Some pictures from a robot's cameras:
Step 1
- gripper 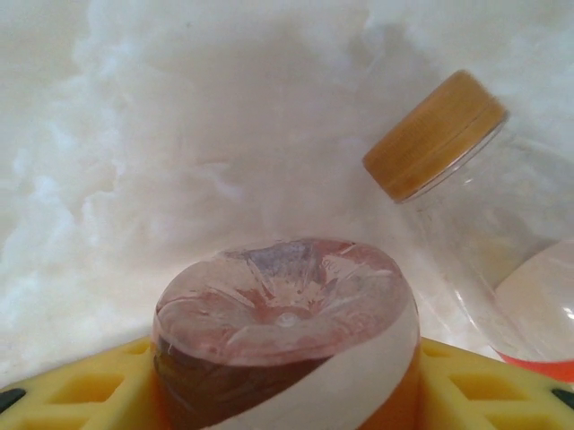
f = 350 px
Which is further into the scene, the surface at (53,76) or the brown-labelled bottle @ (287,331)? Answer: the surface at (53,76)
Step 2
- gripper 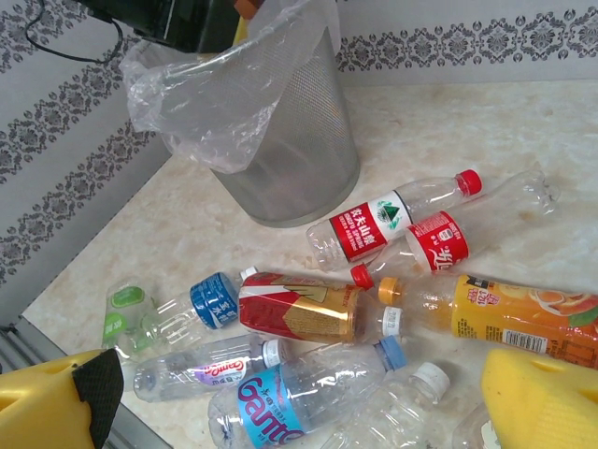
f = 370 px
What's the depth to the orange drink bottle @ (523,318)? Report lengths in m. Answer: about 0.316 m
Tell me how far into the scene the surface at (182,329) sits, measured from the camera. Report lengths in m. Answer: about 0.468 m
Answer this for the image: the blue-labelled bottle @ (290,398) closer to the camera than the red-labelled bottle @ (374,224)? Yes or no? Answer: yes
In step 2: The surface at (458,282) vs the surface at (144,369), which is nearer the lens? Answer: the surface at (458,282)
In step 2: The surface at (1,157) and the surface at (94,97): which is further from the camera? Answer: the surface at (94,97)
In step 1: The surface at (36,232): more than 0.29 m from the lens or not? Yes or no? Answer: no
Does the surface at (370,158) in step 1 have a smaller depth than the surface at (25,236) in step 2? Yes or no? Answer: yes
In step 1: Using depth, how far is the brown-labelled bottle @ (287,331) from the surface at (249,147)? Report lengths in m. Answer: about 0.082 m
